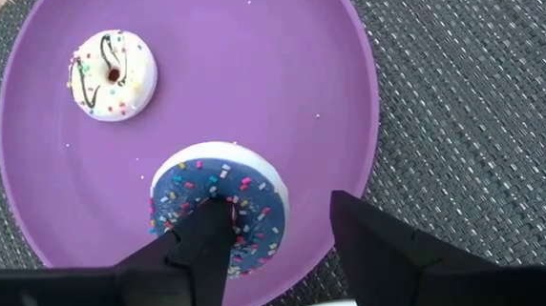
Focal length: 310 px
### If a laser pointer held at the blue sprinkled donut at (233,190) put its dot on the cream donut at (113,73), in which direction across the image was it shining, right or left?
Left

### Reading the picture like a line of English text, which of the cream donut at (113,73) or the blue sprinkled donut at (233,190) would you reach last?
The blue sprinkled donut

